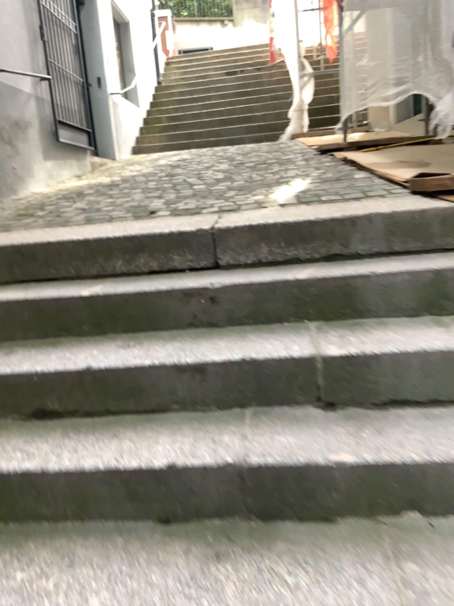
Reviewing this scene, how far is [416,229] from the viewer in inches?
76.6

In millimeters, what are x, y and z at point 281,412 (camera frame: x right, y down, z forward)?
(164, 342, 1507)

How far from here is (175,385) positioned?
5.05ft

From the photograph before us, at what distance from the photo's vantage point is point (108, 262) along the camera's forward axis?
2051 millimetres

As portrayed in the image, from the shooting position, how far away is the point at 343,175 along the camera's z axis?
10.5ft

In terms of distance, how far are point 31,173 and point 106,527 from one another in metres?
3.26

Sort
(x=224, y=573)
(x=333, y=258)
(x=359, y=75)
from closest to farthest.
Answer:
(x=224, y=573)
(x=333, y=258)
(x=359, y=75)

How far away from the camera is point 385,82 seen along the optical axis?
116 inches

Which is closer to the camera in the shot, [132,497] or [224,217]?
[132,497]

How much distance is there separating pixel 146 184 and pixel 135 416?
2.26 metres

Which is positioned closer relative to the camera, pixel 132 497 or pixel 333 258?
pixel 132 497

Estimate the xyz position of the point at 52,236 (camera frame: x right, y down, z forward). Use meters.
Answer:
(-0.73, -0.25, 2.14)

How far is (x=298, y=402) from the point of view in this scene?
1507 mm

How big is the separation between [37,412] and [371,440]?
1.04 meters

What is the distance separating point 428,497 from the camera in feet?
3.96

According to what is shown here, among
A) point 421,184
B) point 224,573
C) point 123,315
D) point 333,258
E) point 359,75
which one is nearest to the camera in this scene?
point 224,573

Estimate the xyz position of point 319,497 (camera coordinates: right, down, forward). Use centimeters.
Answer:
(23, 49, 125)

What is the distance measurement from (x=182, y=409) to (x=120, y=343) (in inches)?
14.4

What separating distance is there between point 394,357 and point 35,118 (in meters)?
3.72

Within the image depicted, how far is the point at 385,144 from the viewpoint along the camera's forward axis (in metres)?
3.54

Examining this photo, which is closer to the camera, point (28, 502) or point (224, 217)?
point (28, 502)

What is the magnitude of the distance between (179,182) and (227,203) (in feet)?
3.01

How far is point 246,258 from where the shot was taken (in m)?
1.97
